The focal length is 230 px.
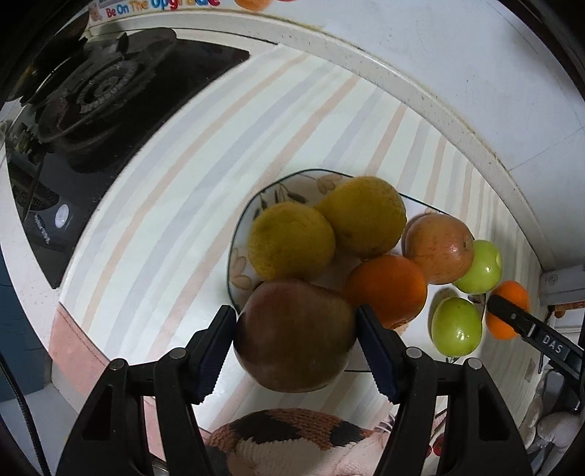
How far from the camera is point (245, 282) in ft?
0.532

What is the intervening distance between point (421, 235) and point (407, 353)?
11.9 centimetres

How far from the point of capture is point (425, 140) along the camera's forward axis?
0.252 metres

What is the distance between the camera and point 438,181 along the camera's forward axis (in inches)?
9.48

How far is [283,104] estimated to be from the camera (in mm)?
223

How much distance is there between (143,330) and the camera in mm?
159

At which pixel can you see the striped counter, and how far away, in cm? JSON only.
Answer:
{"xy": [164, 182], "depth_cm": 18.6}

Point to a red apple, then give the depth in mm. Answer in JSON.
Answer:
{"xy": [294, 335], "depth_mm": 83}

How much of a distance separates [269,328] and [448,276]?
0.156 meters

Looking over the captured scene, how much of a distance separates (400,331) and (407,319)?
60mm

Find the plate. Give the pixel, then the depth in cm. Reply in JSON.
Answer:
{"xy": [240, 234], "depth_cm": 16.2}

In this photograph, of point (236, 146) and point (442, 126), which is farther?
point (442, 126)

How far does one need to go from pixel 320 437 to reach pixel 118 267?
0.257 m

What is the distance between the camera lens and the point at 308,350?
83mm

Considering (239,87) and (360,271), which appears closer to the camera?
(360,271)

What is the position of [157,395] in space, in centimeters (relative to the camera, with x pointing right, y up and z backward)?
(-4.1, -4.4, -4.7)

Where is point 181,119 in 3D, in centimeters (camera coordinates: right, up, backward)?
(-12.8, 14.6, -20.1)

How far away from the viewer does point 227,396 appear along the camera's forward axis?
0.161 metres

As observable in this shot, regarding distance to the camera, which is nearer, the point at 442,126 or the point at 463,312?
the point at 463,312

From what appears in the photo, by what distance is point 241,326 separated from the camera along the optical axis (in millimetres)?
94
